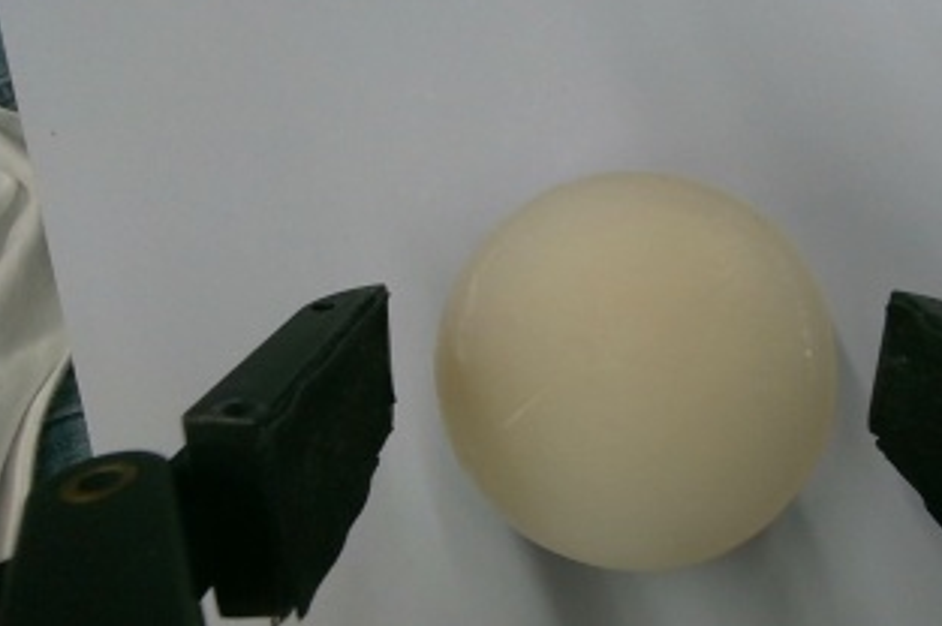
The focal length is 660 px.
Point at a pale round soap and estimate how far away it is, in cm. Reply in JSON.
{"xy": [636, 350], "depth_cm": 10.4}
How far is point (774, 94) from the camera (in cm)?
14.6
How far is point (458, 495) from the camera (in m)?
0.131
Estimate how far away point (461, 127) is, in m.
0.148
